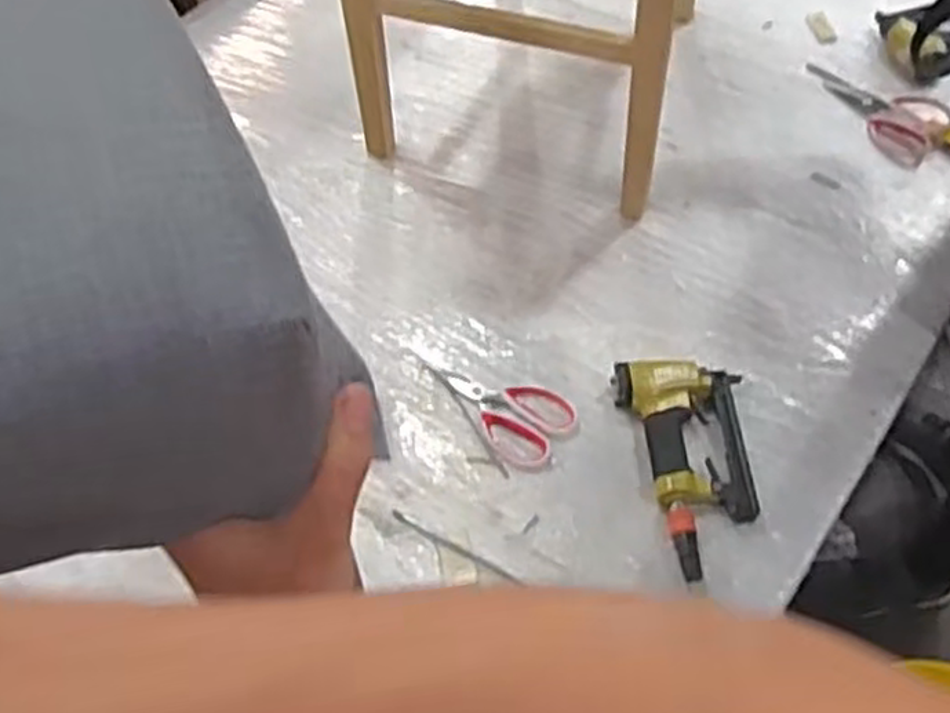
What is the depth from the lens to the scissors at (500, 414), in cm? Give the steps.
Edges: (426, 373), (574, 408)
True size across the view ≈ 17.0 cm
Size in the image = √((574 − 426)² + (408 − 373)²) = 152 px
Focal length ≈ 970 px
Depth = focal length × true size / size in the image = 970 × 17.0 / 152 = 108.5 cm
